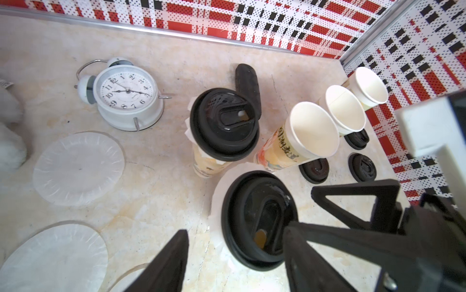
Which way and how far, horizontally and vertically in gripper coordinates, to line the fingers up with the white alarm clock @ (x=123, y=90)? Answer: left by 8.2 inches / up by 1.3 inches
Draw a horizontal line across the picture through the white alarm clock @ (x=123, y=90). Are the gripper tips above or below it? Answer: below
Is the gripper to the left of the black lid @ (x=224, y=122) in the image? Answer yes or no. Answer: no
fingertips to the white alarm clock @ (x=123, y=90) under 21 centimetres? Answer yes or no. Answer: no
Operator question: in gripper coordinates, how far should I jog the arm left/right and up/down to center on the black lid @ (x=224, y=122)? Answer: left by 0.5 inches / up by 0.9 inches
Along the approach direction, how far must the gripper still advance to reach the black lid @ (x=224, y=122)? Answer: approximately 4.6 inches
